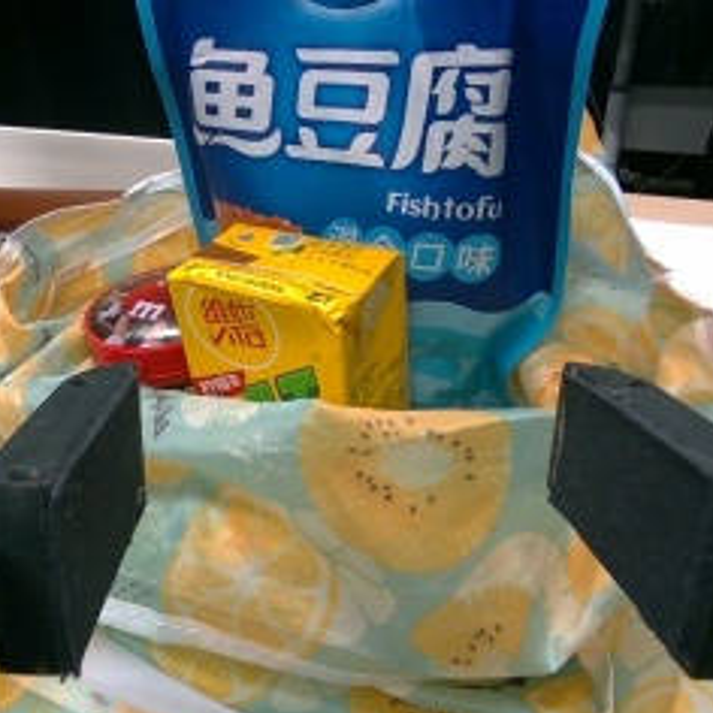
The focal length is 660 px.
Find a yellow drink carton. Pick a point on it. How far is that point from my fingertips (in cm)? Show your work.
Where the fingertips would meet: pixel (340, 400), depth ≈ 11.2 cm
Yellow drink carton: pixel (285, 324), depth ≈ 18.8 cm
Ahead = object depth - fingertip depth = 18.8 - 11.2 = 7.6 cm
Right of the fingertips ≈ -1.0 cm
Down from the fingertips ≈ -1.7 cm
Straight-line distance = √(ahead² + right² + down²) = √(7.6² + (-1.0)² + (-1.7)²) = 7.9 cm
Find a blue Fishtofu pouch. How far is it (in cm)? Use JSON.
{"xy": [376, 137], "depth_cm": 20.6}
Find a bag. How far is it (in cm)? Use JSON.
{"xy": [376, 500], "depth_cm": 14.8}
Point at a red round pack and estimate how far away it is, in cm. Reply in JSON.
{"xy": [134, 324], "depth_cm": 24.2}
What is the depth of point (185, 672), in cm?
19.0
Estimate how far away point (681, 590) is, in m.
0.074
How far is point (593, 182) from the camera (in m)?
0.186
